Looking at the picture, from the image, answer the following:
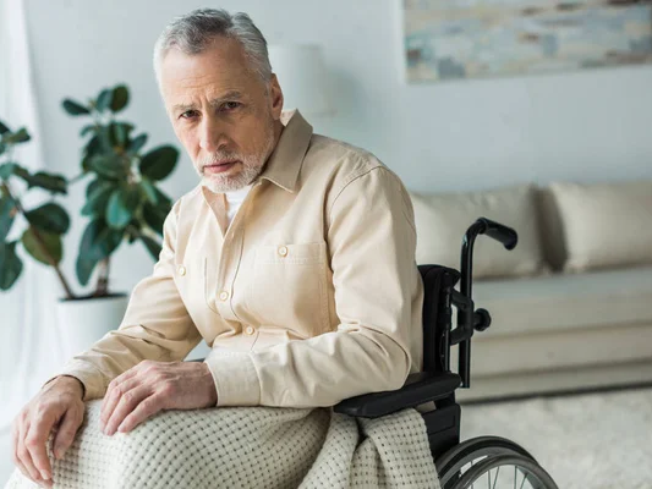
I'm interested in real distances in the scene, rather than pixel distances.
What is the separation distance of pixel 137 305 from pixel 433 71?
3.01 m

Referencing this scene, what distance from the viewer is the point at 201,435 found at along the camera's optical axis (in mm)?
1302

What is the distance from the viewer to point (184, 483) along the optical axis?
1244 mm

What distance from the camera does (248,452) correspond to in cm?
134

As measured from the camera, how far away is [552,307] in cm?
359

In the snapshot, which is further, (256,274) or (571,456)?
(571,456)

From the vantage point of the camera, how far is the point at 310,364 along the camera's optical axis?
4.66 ft

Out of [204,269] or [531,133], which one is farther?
[531,133]

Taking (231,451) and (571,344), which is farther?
(571,344)

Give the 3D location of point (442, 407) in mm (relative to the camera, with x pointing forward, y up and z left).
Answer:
(1602, -275, -196)

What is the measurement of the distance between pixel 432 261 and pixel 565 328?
23.7 inches

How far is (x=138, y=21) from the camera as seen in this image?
4341 millimetres

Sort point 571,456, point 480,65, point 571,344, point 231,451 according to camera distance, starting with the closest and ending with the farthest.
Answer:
point 231,451 < point 571,456 < point 571,344 < point 480,65

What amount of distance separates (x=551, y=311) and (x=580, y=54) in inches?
61.7

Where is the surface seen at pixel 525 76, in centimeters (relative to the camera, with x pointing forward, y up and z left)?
(457, 81, -96)

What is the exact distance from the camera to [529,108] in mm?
4588

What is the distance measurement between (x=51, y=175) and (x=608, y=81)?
105 inches

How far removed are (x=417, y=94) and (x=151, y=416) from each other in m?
3.43

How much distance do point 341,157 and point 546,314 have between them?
219 centimetres

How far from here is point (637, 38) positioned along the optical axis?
4.58 metres

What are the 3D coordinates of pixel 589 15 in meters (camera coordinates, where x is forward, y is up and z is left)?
(4.55, 1.10, -1.26)

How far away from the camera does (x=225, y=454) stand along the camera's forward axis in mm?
1312

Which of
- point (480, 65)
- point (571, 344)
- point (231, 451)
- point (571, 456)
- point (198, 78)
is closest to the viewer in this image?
point (231, 451)
